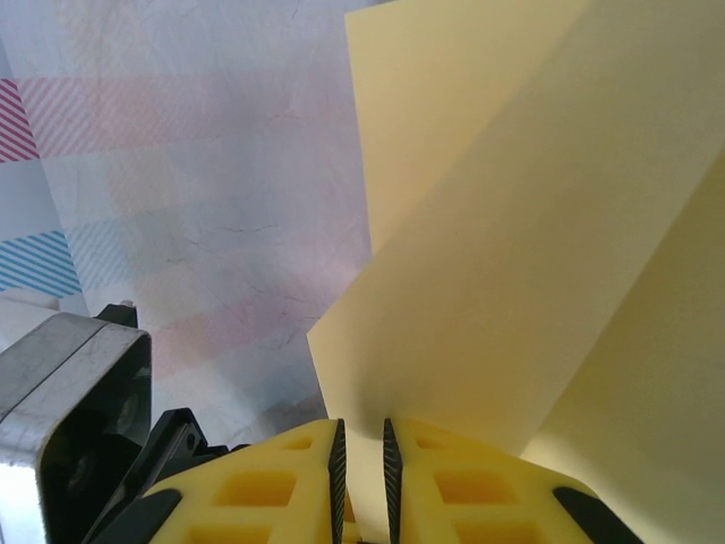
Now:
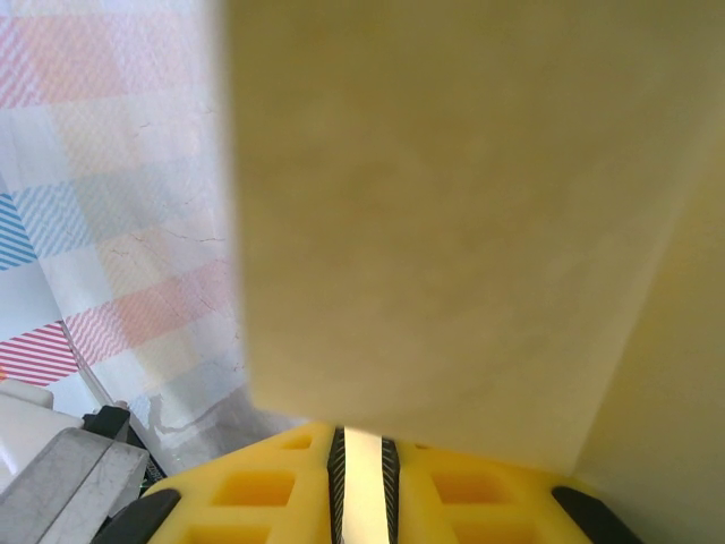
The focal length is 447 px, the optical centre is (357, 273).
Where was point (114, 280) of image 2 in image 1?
[165, 290]
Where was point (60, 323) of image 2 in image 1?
hidden
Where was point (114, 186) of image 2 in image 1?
[178, 198]
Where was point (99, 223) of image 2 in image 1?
[156, 237]
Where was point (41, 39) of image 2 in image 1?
[125, 81]
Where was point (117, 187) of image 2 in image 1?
[180, 199]
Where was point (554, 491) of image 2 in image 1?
on the gripper
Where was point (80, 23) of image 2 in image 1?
[166, 63]
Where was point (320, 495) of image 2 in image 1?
on the gripper
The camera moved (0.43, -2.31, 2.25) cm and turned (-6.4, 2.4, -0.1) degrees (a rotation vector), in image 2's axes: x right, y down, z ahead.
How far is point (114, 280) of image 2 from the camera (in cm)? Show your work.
Match in image 1: (165, 290)
Lens distortion: small
Corrected for the turn = (165, 290) rotated by (6.4, -2.4, 0.1) degrees = (142, 239)
Shift in y = 239 - 280 = -41 px
Pixels from centre = 239 - 273 = -34 px
Depth = (focal length * move down - pixels from centre * move ahead) / shift = (447 * (-2.31) - (-34) * 2.25) / (-41) = (-1032.57 - (-76.5)) / (-41) = -956.07 / (-41) = 23.3 cm
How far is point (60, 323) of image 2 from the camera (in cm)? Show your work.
Match in image 1: hidden, so can't triangulate
Estimated depth: about 58.2 cm
